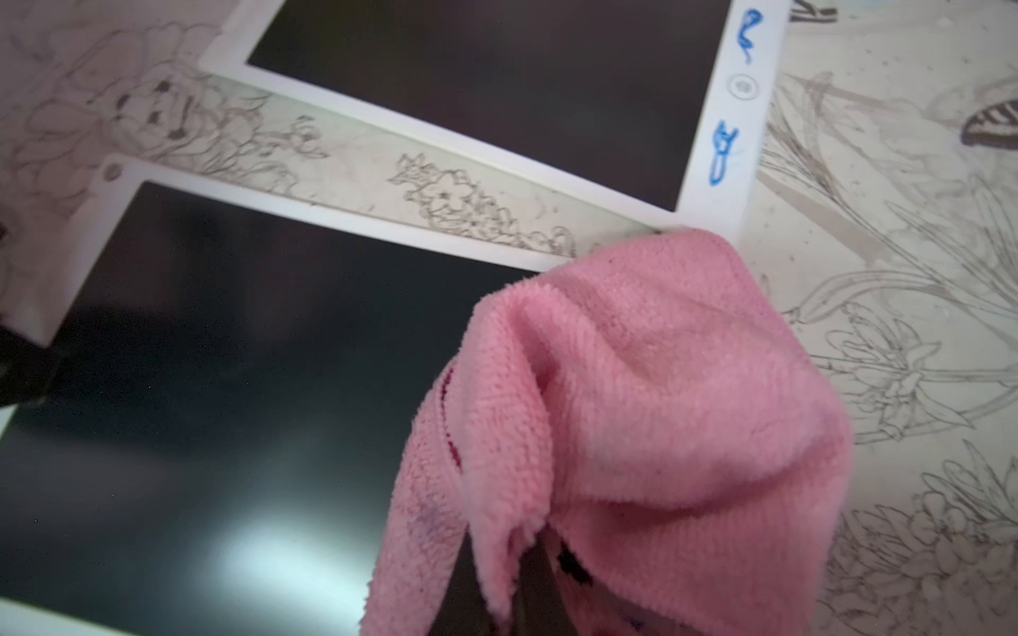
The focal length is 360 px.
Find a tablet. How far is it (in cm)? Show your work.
Location: (606, 98)
Endpoints: (223, 30), (765, 121)
Size in pixels = √((765 − 223)² + (121 − 30)²) = 550 px
Physical size ≈ 26.7 cm
Depth = focal length × physical size / size in pixels = 360 × 26.7 / 550 = 17.5 cm
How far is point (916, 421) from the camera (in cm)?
12.8
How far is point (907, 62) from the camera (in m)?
0.170
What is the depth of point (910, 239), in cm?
14.6
